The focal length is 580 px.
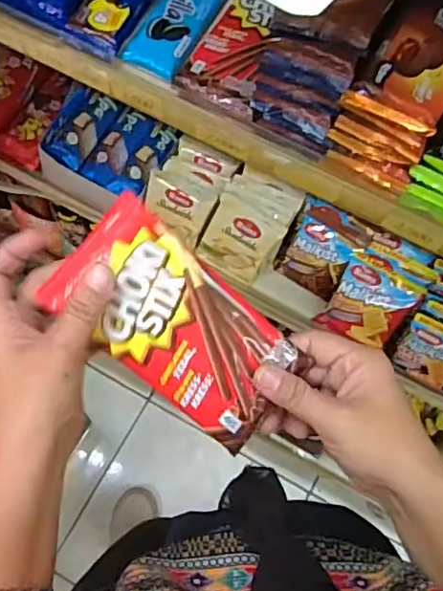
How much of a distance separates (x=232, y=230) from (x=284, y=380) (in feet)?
1.242

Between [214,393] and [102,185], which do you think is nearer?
[214,393]

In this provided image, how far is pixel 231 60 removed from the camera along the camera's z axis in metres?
0.482

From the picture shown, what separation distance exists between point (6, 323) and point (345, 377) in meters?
0.187

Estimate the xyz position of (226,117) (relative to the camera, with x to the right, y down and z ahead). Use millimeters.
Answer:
(1, -145, 488)

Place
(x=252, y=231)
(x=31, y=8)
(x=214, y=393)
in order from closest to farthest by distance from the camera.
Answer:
(x=214, y=393), (x=31, y=8), (x=252, y=231)

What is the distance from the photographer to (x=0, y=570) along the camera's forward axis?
271mm

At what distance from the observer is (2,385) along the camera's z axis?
0.275m

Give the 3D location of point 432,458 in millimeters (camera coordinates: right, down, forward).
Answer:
(110, 87, 315)

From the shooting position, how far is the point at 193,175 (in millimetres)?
682

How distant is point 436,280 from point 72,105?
0.480 m

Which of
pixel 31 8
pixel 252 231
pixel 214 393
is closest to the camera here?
pixel 214 393

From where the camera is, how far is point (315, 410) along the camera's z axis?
0.319m

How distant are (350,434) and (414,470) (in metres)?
0.036

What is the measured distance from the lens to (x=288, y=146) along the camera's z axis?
18.88 inches

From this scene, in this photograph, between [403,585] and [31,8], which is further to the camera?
[31,8]

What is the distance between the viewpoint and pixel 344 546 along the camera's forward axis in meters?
0.377

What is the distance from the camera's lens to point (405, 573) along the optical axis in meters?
0.343

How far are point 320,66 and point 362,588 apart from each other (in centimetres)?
33.8

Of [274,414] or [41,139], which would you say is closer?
[274,414]

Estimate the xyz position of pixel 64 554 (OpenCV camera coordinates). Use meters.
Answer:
(-0.339, 0.557, 1.195)

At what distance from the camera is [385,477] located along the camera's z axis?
0.313 m

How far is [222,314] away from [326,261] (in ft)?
1.289
